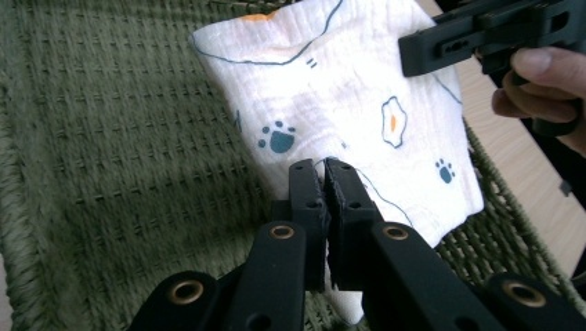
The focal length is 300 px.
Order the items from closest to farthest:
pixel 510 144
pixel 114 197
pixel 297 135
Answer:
pixel 297 135, pixel 114 197, pixel 510 144

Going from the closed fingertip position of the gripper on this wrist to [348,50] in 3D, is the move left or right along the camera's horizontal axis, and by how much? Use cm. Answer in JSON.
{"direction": "right", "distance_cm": 2.1}

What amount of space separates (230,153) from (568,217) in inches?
24.09

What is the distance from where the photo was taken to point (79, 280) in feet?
0.558

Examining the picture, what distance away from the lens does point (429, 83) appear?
0.184 m

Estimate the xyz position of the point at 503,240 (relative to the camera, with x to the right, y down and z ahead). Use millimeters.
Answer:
(154, 55, 218)

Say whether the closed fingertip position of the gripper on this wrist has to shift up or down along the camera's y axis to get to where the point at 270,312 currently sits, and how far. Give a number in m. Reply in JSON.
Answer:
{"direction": "down", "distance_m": 0.017}

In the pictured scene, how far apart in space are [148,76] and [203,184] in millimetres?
103

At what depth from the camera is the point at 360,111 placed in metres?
0.163

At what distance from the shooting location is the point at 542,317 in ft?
0.158

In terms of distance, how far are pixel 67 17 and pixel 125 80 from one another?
0.219 ft

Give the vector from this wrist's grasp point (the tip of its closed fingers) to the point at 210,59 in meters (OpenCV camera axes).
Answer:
(-0.045, -0.052, 0.014)

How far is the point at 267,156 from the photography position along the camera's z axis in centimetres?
12.6

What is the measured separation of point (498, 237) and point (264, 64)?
21.0cm

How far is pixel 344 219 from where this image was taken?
0.079 meters

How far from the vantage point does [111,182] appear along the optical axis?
7.85 inches

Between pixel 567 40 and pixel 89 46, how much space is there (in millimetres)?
311

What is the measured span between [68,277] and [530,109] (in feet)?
1.029

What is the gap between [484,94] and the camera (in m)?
0.583

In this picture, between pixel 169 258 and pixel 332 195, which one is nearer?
pixel 332 195

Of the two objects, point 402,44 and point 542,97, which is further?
point 542,97

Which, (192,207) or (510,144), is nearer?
(192,207)

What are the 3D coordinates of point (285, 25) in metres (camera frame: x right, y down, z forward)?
(-0.004, -0.069, 0.148)

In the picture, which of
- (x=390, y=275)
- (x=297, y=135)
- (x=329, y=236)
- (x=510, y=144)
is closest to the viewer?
(x=390, y=275)

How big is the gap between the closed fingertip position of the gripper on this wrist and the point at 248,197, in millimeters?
139

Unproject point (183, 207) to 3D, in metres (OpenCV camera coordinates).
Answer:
(-0.079, 0.030, 0.216)

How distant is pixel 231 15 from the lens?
0.325m
